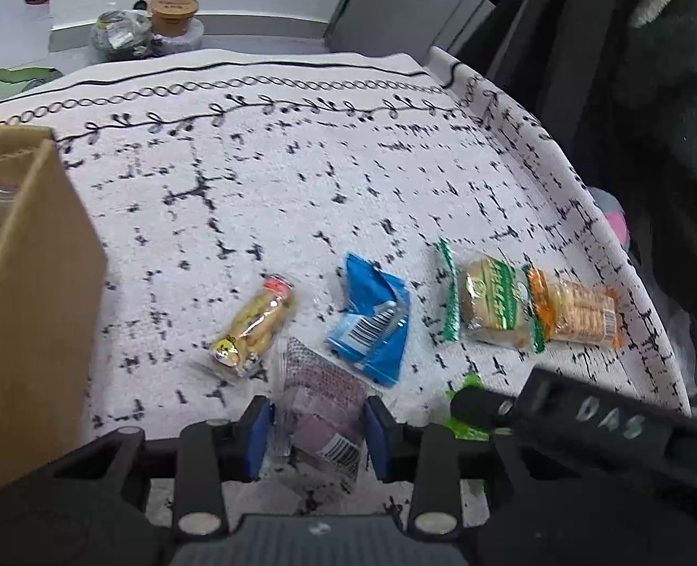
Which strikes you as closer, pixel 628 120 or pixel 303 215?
pixel 303 215

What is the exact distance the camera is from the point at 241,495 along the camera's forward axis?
15.0 centimetres

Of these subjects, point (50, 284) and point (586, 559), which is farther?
point (50, 284)

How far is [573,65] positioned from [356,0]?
110.4 cm

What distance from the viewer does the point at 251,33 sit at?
43.36 inches

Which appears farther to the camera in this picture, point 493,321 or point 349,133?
point 349,133

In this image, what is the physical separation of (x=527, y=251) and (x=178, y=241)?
24.7 cm

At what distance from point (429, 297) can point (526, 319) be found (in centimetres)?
6.5

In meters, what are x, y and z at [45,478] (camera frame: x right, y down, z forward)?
(-0.060, 0.038, 0.056)

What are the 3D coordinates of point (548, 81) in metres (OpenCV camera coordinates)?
(0.187, -0.188, 0.307)

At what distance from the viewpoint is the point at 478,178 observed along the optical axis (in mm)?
308

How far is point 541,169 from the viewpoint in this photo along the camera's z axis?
1.045 ft

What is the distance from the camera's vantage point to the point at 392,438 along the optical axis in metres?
0.101

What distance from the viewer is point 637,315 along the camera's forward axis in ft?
0.868

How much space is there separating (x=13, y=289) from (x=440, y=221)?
0.792ft

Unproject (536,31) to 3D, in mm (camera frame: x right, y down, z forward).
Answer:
(202, -268, 331)

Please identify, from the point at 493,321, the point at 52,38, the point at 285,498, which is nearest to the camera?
the point at 285,498

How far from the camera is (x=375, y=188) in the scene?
0.822ft

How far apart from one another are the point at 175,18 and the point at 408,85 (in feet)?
2.781

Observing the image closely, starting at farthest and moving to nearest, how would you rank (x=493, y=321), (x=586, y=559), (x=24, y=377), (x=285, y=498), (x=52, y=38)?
1. (x=52, y=38)
2. (x=493, y=321)
3. (x=285, y=498)
4. (x=24, y=377)
5. (x=586, y=559)

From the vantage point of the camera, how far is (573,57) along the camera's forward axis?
268mm

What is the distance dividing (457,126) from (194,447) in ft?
1.089

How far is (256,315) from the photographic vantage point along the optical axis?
0.177 meters
